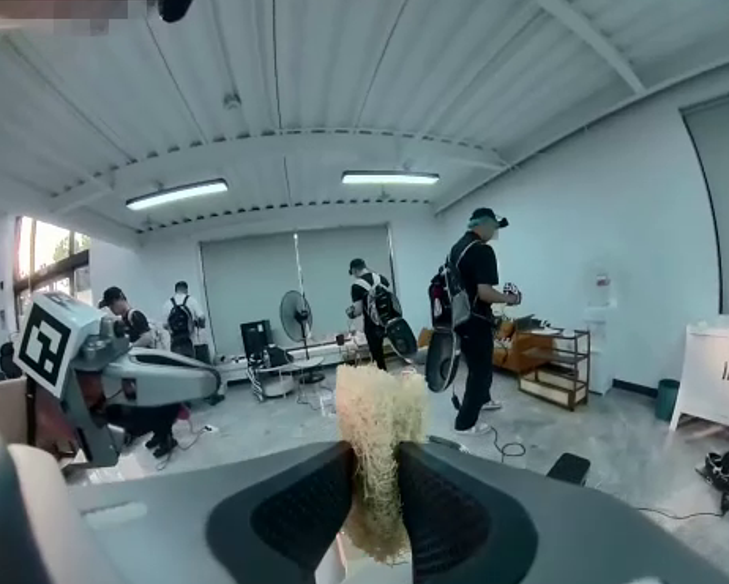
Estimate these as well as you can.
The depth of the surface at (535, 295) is 8 ft.
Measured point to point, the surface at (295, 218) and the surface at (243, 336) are 7 ft apart.
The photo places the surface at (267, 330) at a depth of 11 ft.
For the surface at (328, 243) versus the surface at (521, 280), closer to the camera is the surface at (521, 280).
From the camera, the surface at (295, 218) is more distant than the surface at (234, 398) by 3 ft.
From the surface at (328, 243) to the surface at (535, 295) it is 10 ft.
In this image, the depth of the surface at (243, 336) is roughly 10 ft.
